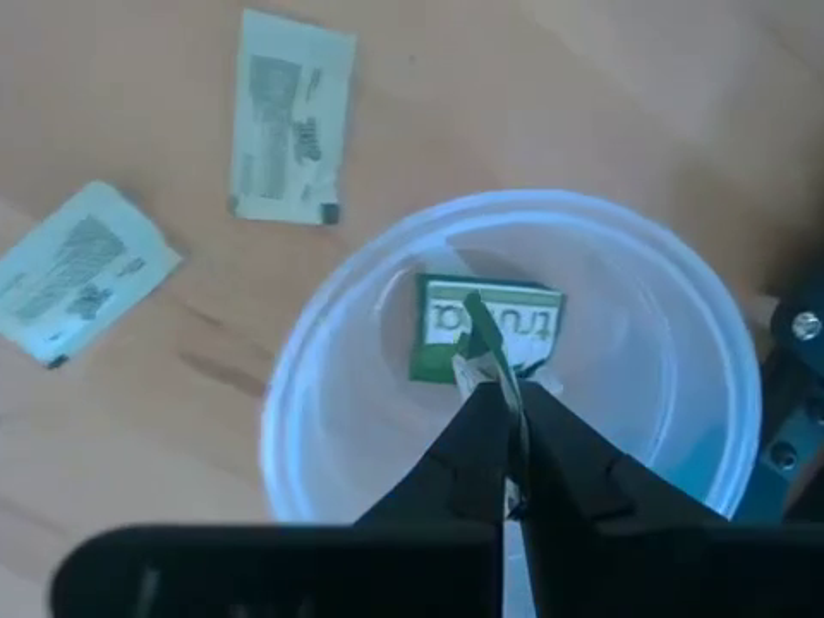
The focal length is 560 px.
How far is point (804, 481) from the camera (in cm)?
22.3
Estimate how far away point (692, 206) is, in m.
0.199
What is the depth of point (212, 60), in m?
0.171
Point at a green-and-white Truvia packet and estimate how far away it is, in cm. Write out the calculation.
Location: (88, 263)
Opposite edges: (3, 333), (144, 216)
Apparent size = √((144 − 3)² + (333 − 216)²) = 183 px
Real size ≈ 6.2 cm
Depth = focal length × real size ÷ apparent size = 560 × 6.2 ÷ 183 = 19.0 cm
